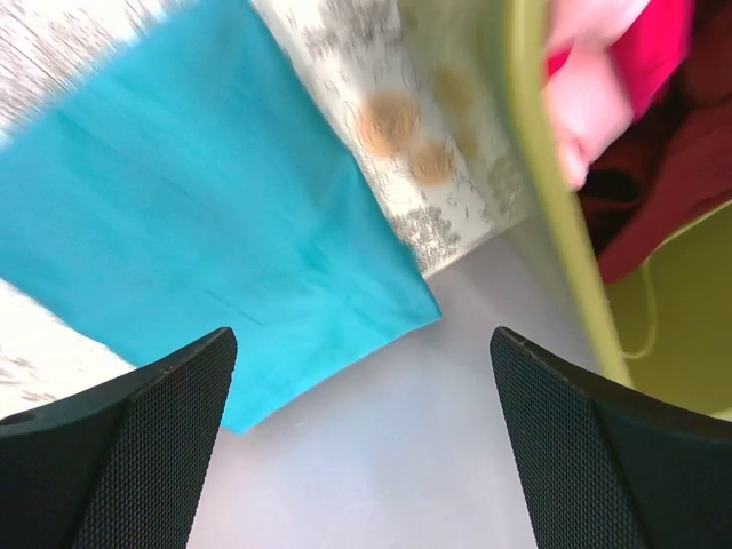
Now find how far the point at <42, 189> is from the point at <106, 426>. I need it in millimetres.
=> roughly 206 millimetres
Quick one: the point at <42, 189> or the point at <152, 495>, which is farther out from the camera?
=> the point at <42, 189>
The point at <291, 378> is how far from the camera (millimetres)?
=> roughly 340 millimetres
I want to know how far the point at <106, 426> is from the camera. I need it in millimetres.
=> roughly 76 millimetres
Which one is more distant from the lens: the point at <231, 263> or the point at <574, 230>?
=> the point at <231, 263>
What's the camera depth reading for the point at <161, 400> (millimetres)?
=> roughly 96 millimetres
